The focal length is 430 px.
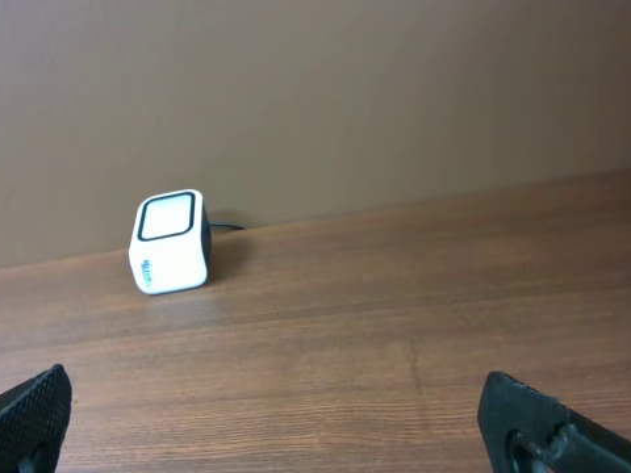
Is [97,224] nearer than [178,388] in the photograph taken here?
No

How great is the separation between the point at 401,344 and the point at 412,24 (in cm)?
39.0

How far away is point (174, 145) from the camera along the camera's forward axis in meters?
0.58

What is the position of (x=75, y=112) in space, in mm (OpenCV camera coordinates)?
(-330, -171, 555)

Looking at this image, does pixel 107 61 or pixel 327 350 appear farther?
pixel 107 61

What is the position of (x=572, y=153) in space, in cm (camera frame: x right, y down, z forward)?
(35.2, -11.5, 62.0)

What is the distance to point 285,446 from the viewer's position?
298mm

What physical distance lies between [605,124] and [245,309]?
0.54m

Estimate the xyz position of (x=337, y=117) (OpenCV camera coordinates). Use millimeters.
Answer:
(28, -160, 579)

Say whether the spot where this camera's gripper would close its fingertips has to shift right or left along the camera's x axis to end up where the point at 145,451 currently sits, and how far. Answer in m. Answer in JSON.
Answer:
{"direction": "left", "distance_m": 0.118}

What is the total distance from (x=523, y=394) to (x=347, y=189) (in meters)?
0.55

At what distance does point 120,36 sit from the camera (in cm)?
51.6

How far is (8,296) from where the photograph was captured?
1.846 feet

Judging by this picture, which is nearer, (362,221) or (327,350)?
(327,350)

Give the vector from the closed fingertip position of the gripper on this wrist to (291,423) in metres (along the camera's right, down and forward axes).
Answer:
(-0.009, 0.104, 0.219)

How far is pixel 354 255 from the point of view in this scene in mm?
522

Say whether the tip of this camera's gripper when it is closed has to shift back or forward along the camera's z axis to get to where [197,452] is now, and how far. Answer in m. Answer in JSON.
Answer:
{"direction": "forward", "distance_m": 0.206}

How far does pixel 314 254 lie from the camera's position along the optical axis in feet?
1.77

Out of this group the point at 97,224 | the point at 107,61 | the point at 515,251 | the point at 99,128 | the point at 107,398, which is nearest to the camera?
the point at 107,398

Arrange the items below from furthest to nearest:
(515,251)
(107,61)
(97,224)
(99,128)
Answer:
1. (97,224)
2. (99,128)
3. (107,61)
4. (515,251)

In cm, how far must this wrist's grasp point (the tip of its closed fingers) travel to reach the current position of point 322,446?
22.8

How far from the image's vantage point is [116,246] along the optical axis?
0.65 meters

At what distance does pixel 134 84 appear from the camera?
0.54 m

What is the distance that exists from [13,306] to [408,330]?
0.51 m

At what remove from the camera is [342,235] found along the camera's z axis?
0.57m

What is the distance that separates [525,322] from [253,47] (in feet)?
1.42

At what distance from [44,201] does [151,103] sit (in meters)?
0.24
